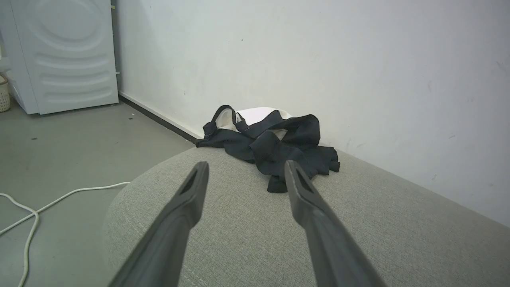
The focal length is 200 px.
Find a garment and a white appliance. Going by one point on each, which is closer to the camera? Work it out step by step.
Garment: at (271, 144), depth ≈ 36.0 cm
White appliance: at (63, 56), depth ≈ 101.9 cm
Compare the depths: 36.0 < 101.9
Closer to the camera: garment
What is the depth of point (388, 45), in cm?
53.8
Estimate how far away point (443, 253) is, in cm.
26.5
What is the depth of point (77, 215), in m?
0.620
